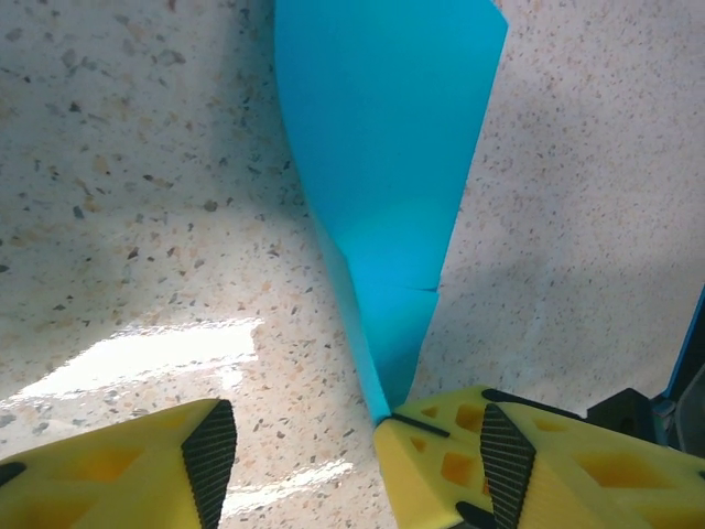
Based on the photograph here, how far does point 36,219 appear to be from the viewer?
0.310ft

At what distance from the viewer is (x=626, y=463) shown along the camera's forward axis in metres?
0.068

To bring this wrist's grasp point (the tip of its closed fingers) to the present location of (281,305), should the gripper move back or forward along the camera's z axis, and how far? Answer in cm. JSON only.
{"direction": "forward", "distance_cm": 4.7}

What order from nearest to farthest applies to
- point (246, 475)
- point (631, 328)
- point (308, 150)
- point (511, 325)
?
1. point (308, 150)
2. point (246, 475)
3. point (511, 325)
4. point (631, 328)

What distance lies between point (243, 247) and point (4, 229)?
0.056 metres

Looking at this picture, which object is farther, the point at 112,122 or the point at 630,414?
the point at 630,414

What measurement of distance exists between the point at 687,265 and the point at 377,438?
1.331 ft

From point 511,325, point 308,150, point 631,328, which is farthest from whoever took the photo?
point 631,328

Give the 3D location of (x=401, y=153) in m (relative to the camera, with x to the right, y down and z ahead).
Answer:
(0.017, -0.039, 0.151)

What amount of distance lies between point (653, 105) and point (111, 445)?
328 millimetres

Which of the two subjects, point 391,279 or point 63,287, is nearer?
point 63,287

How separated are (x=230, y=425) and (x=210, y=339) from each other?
0.136 ft

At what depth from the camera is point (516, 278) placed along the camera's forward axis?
224 mm

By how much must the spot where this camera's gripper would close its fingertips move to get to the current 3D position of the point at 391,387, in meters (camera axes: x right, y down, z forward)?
(0.015, 0.017, 0.083)

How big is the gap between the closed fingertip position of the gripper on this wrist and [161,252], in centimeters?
6.7

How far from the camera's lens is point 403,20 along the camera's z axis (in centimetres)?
13.7

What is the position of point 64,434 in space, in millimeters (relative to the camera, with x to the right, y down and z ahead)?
(-75, 44, 110)

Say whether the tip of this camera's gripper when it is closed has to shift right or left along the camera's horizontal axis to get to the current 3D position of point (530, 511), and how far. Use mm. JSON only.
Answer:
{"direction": "right", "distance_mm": 28}

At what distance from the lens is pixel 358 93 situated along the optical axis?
13.4cm

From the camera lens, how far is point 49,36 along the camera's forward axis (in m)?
0.087

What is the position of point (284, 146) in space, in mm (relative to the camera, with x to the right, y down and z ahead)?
(-20, -34, 125)

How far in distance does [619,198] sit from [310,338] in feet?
0.772

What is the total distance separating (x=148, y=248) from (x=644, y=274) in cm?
37.3

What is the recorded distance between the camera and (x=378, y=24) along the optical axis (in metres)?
0.132

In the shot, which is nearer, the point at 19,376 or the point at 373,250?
the point at 19,376

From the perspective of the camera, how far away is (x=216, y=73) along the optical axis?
10.8 cm

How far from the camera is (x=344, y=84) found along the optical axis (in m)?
0.130
